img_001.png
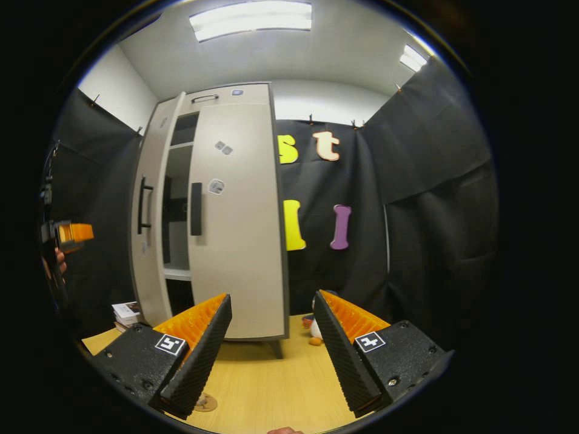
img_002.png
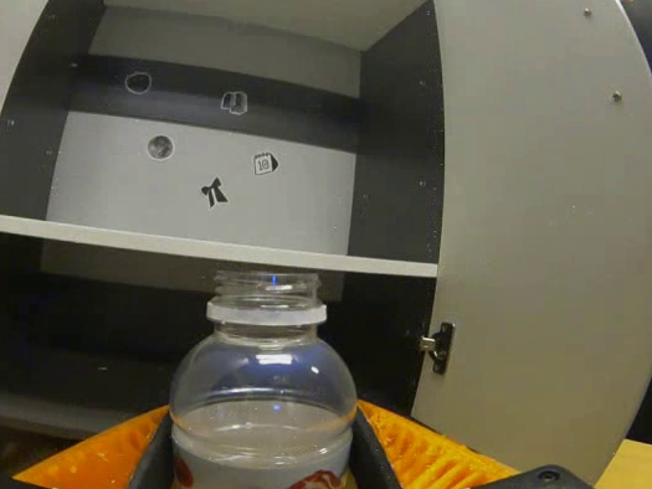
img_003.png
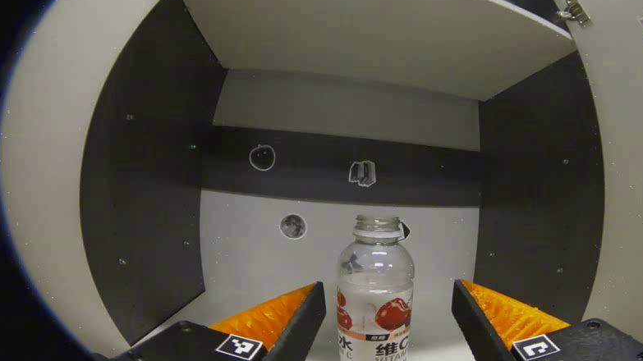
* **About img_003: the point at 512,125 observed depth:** 12.4 inches
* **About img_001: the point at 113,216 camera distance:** 23.7 inches
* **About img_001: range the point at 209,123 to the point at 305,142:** 31.3 inches
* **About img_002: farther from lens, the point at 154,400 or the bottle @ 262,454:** the point at 154,400
